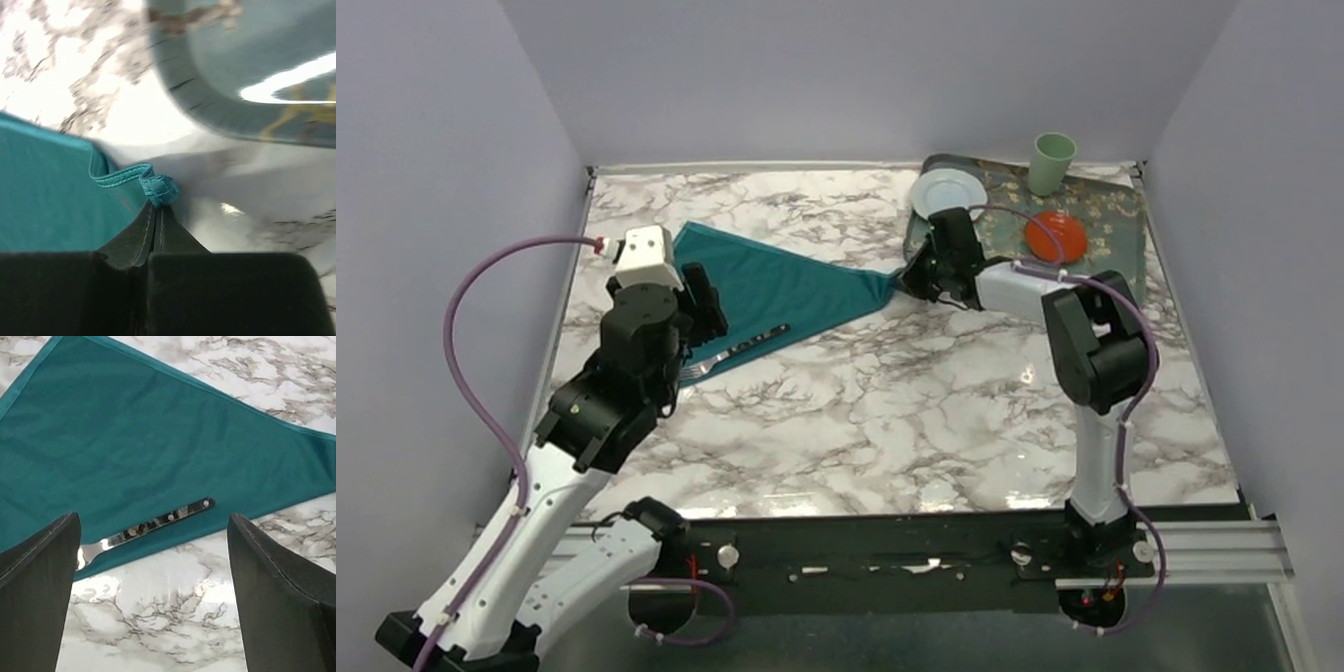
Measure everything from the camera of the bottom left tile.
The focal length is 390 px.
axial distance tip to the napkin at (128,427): 10.7 in
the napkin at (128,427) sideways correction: Left 1.8 in
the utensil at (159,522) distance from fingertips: 11.1 in
